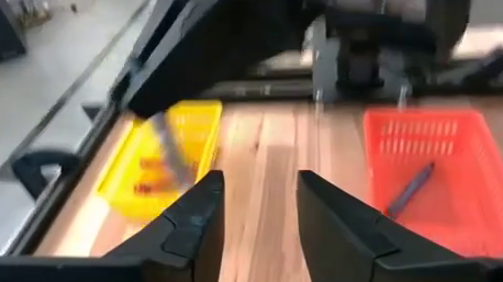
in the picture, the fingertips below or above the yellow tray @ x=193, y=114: Below.
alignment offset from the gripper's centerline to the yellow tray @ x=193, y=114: Left: 2.4 in, down: 3.4 in.
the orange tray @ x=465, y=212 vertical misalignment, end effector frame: Down: 5.4 in.
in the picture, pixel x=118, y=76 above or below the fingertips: Above.
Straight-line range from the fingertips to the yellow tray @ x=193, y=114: 13.9 in.
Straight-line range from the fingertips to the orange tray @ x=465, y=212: 12.6 in.
